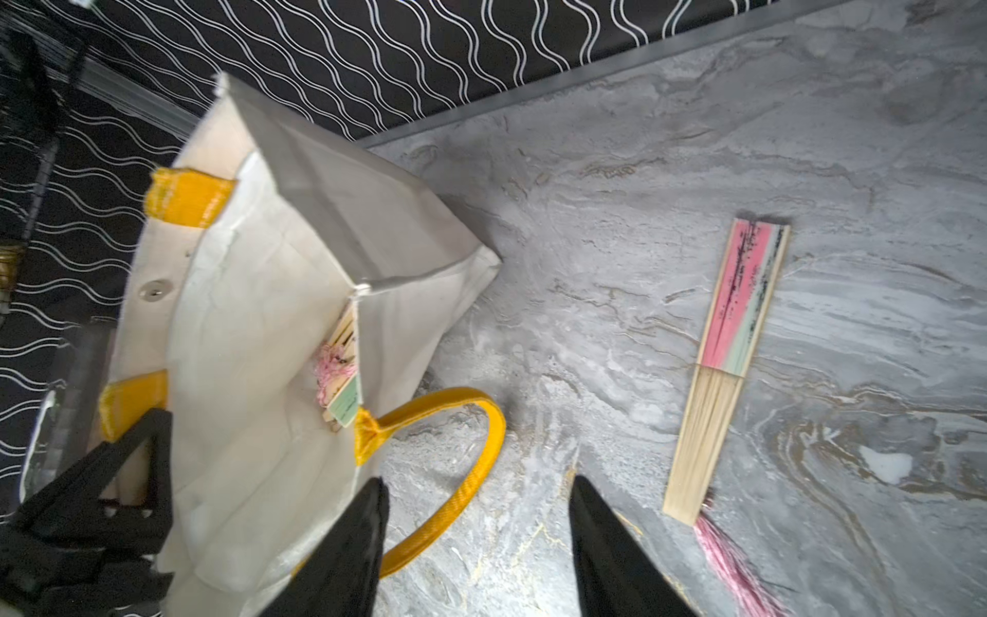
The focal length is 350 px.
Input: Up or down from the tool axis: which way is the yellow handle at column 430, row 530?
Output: Down
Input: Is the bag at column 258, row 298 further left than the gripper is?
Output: Yep
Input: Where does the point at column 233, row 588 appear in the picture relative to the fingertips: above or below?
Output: Below
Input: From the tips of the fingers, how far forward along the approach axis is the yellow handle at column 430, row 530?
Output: 12.0 centimetres
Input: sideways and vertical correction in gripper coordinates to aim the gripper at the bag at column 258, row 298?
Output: Left by 18.9 centimetres and down by 3.8 centimetres
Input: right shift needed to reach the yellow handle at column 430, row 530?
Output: Nope
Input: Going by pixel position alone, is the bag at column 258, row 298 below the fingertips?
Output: Nope
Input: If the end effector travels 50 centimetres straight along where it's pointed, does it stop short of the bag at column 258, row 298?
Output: Nope
